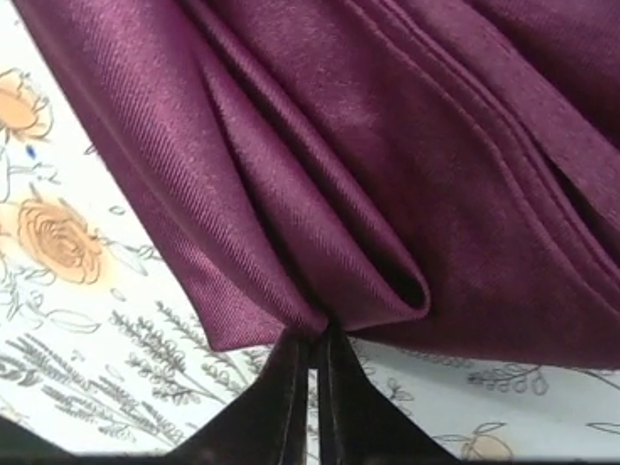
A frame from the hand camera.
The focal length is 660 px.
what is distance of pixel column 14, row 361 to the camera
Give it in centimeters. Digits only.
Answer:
23
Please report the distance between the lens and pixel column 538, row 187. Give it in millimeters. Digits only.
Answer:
101
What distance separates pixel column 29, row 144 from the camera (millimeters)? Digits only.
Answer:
158
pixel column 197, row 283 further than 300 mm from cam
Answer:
no
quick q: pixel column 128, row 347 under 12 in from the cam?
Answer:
yes
